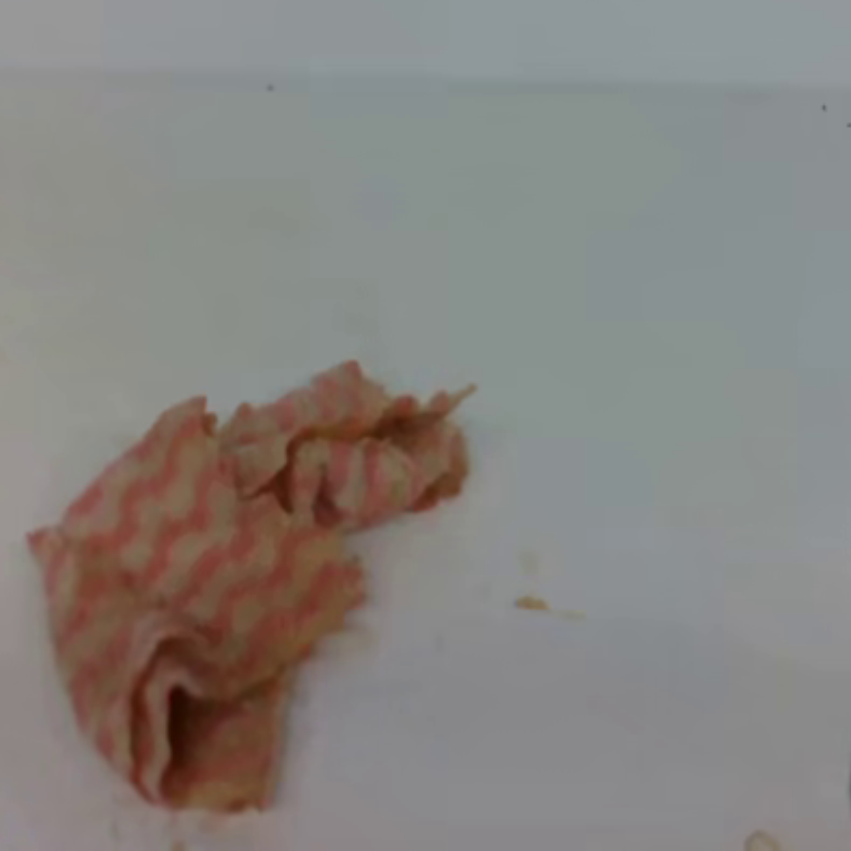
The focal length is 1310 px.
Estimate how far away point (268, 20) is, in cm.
62.8
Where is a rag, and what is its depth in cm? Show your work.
Position in the image: (222, 580)
Opposite edges: (104, 472), (346, 621)
Apparent span = √((346 - 104)² + (621 - 472)²) = 284 px
True span ≈ 8.0 cm
Distance = focal length · true span / apparent span = 1310 · 8.0 / 284 = 36.9 cm
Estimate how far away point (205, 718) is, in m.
0.32
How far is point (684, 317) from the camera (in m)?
0.47
